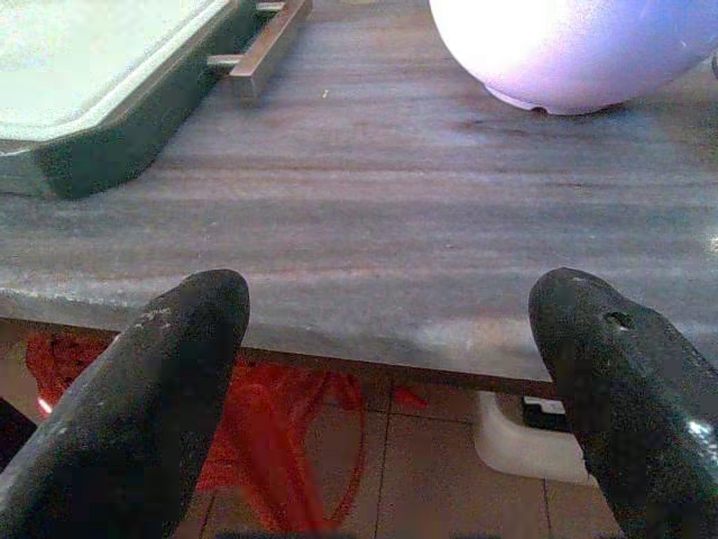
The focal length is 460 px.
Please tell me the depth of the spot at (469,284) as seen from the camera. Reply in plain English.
The estimated depth of the spot at (469,284) from the camera is 141 millimeters.
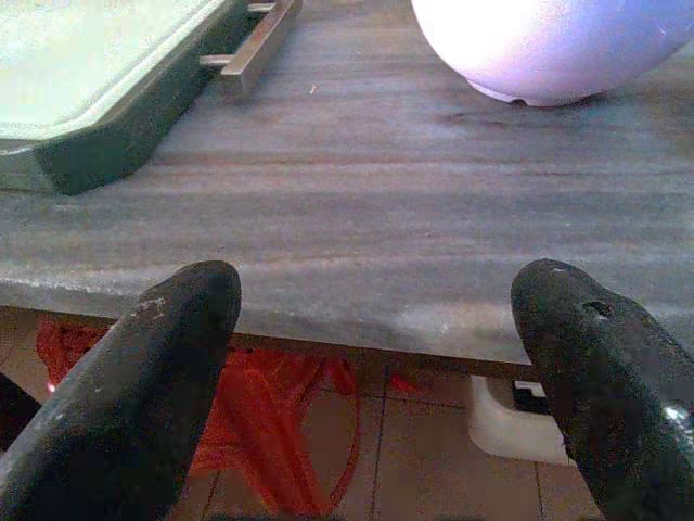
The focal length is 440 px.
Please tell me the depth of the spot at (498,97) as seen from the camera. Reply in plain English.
The estimated depth of the spot at (498,97) from the camera is 212 millimeters.
